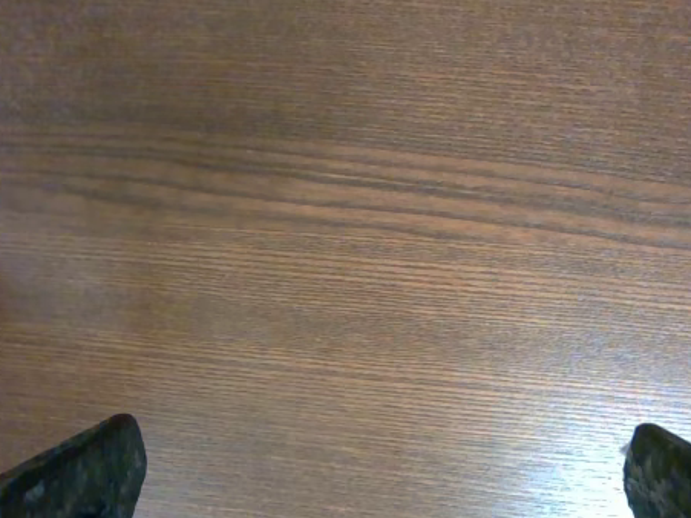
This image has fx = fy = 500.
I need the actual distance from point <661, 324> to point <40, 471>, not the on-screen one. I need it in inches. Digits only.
9.1
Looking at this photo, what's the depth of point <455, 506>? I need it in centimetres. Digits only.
22.5
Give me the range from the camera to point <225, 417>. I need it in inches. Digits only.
9.4
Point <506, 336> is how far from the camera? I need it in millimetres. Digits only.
222
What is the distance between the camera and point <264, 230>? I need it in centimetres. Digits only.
23.6
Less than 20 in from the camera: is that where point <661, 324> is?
yes
